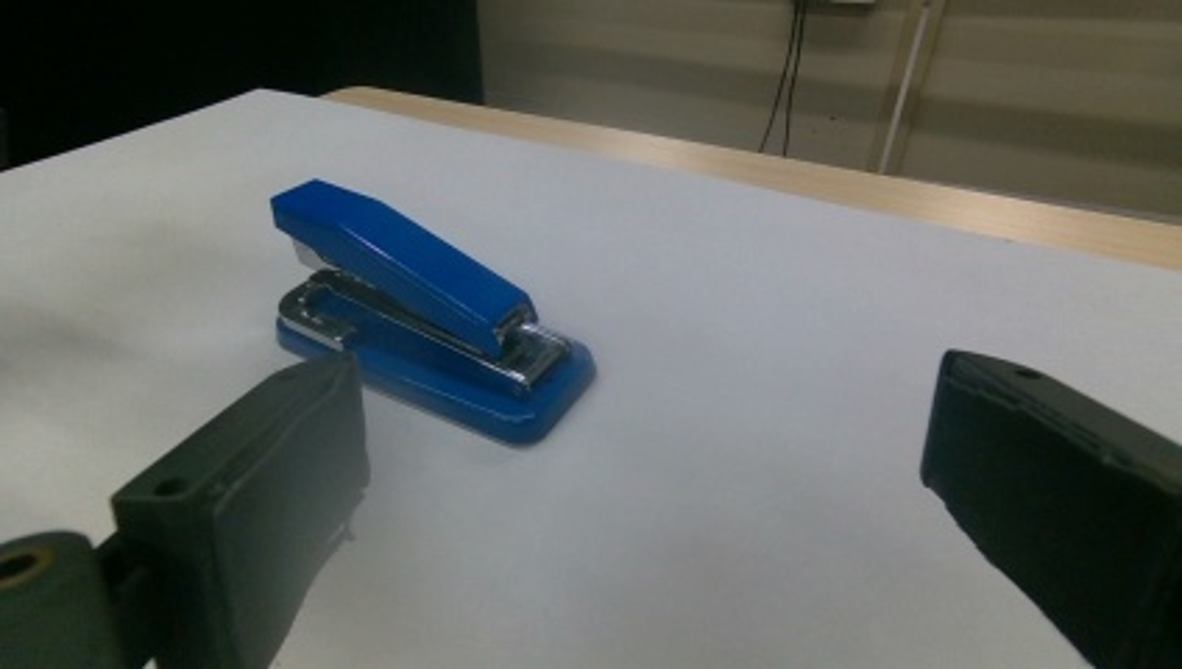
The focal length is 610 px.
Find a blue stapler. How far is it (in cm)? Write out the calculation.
Position in the image: (400, 302)
Edge pixels: (386, 392), (451, 247)
Size in pixels = √((451 - 386)² + (392 - 247)²) = 159 px
True size ≈ 5.8 cm
Distance from the camera = focal length · true size / size in pixels = 610 · 5.8 / 159 = 22.3 cm
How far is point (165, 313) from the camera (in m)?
0.273
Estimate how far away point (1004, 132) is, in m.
1.216
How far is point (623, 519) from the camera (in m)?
0.181
